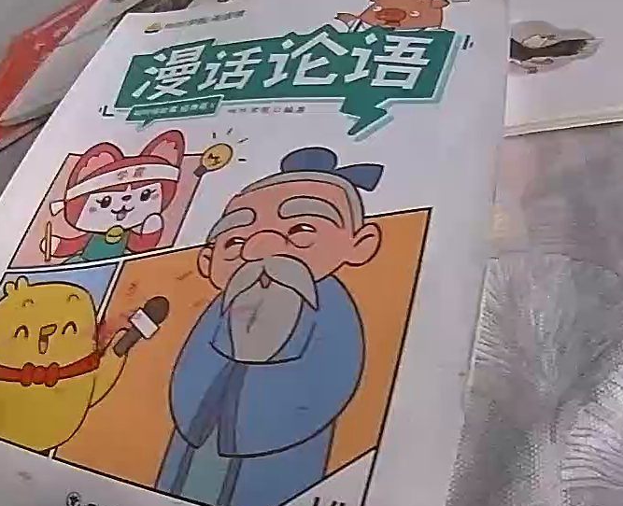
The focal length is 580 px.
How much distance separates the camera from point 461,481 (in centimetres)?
11.9

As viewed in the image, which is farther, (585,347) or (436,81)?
(436,81)

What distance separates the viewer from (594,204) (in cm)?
15.2

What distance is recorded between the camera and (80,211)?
187 mm

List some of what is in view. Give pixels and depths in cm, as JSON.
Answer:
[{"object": "comic book", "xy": [251, 249], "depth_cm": 16.2}]

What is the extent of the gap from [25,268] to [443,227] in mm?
135

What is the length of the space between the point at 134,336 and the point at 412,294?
7.7 centimetres

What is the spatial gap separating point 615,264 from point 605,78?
72 mm

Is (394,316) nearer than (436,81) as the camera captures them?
Yes

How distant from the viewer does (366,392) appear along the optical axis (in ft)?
0.433

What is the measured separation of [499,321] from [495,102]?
0.243 feet

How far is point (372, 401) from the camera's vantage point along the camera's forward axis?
0.130 m

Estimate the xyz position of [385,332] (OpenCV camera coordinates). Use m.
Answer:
(0.018, 0.019, 0.139)

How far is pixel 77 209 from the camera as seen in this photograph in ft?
0.616

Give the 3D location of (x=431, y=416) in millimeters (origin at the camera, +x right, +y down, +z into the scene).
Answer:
(27, 37, 126)

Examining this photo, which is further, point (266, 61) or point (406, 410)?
point (266, 61)

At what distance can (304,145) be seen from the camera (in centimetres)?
18.0

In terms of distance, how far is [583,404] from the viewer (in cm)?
12.0
